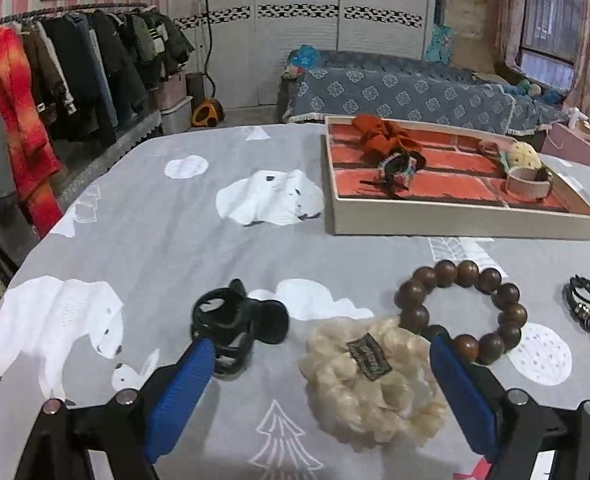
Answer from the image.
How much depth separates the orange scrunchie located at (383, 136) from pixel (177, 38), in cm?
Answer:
149.5 cm
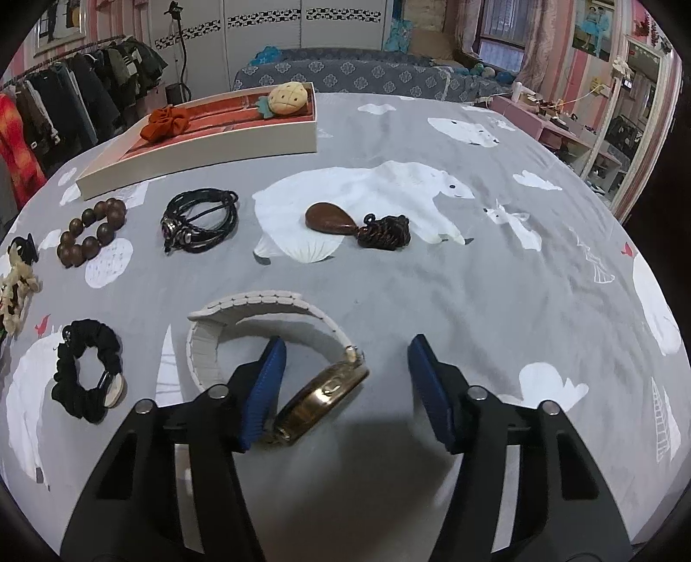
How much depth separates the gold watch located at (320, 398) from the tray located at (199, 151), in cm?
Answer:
13.4 cm
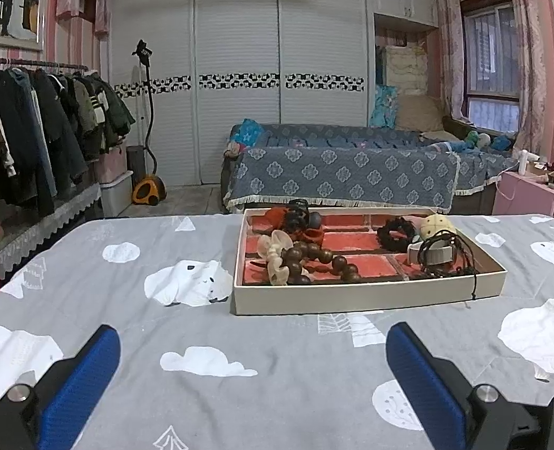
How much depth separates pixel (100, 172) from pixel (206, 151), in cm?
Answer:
99.7 cm
